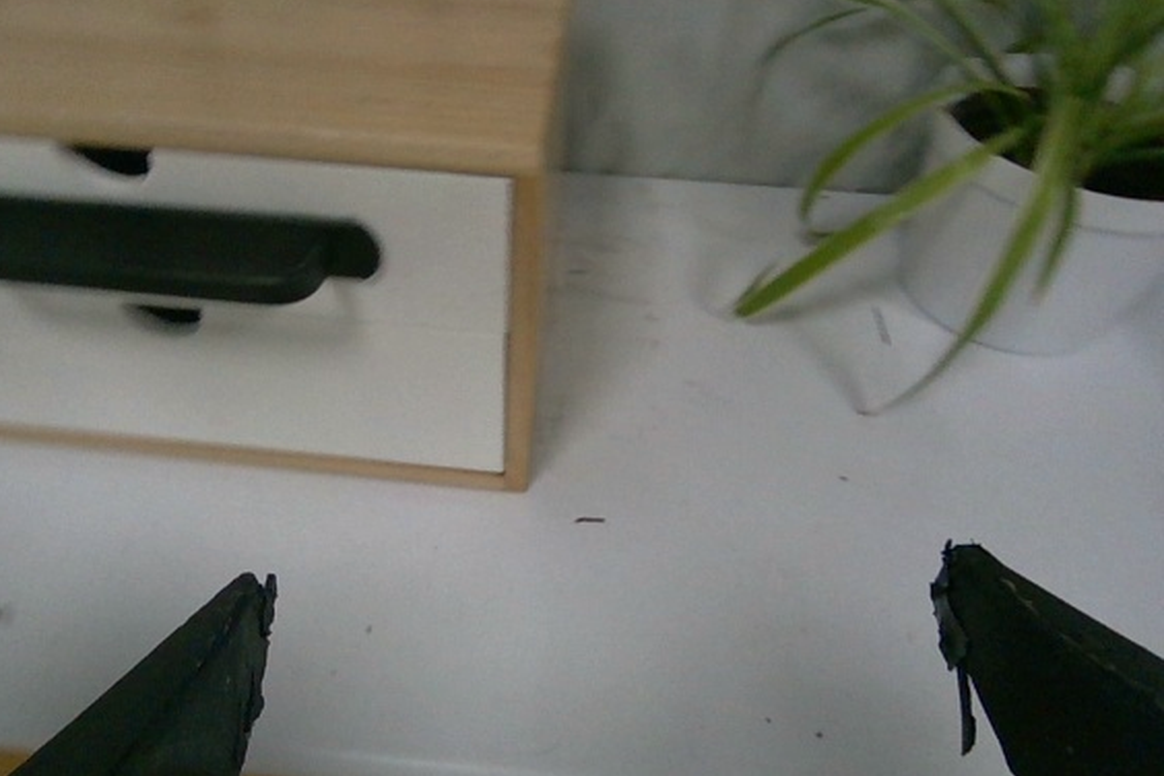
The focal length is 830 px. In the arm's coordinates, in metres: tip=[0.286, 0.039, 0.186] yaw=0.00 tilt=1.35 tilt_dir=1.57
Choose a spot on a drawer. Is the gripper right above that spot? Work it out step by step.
Drawer: pixel (430, 221)
Going straight down, the gripper lands: below the image
Error right in the image ≈ -0.036 m
Error up in the image ≈ 0.224 m
Image right, in the arm's axes = (cos(yaw), sin(yaw)) = (cos(0.00), sin(0.00)) = (1.000, 0.000)
Image up, in the arm's axes = (-sin(yaw), cos(yaw)) = (0.000, 1.000)
Move = error right × image right + error up × image up = -0.036 × (1.000, 0.000) + 0.224 × (0.000, 1.000) = (-0.036, 0.224) m
Target = tip + move = (0.286, 0.039) + (-0.036, 0.224) = (0.250, 0.263) m
Distance to move = √((-0.036)² + 0.224²) = 0.227 m
Lined up (within 0.02 m)? 0.227 ≥ 0.02, so no
